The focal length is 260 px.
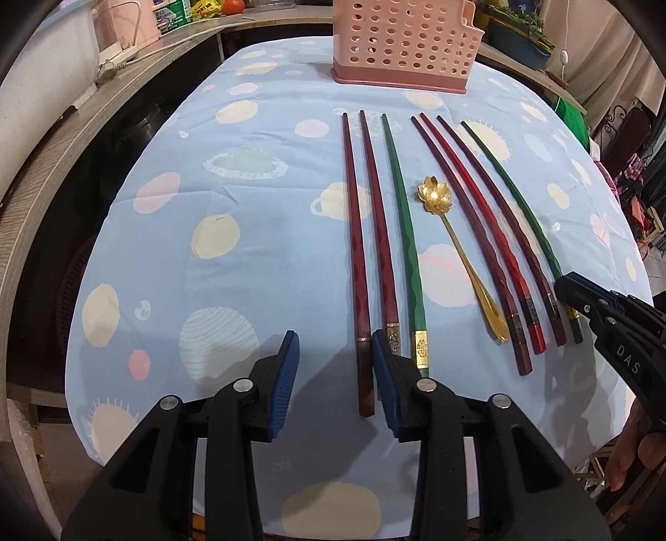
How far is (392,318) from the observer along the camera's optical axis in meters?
0.132

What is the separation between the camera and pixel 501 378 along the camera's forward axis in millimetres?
118

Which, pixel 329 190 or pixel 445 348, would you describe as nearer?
pixel 445 348

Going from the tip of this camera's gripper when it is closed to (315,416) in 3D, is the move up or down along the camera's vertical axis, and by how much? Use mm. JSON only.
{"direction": "down", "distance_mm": 38}

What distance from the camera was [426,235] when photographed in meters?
0.157

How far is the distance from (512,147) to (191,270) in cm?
32.6

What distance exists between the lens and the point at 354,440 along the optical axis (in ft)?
0.352

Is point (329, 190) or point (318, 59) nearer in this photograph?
point (329, 190)

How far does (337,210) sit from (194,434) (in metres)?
0.145

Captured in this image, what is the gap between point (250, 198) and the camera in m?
0.165

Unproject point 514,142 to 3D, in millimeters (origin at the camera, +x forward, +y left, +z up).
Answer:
(214, -208, 147)

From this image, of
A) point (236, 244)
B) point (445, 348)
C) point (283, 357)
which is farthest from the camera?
point (236, 244)

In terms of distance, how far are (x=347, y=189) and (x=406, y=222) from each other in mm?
46

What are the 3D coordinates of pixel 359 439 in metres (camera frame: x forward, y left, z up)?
(0.107, -0.013, -0.085)

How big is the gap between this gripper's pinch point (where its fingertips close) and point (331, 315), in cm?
1.2

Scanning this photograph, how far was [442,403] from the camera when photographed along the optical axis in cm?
6.6

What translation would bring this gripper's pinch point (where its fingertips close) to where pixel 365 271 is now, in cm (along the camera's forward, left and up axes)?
(1.5, -1.8, 3.4)

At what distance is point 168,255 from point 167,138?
0.155 m

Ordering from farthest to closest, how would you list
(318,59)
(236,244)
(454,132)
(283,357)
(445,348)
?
1. (318,59)
2. (454,132)
3. (236,244)
4. (445,348)
5. (283,357)

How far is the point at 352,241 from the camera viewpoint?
0.500ft

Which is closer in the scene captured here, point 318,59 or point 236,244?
point 236,244

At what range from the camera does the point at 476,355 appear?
125 millimetres

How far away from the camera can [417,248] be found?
0.153 meters

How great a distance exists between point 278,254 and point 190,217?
0.075 metres

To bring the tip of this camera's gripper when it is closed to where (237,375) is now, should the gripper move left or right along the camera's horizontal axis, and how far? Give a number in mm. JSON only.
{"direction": "left", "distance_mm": 50}

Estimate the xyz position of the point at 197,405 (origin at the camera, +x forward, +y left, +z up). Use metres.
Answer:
(0.070, 0.047, -0.047)

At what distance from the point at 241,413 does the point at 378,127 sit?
233 millimetres
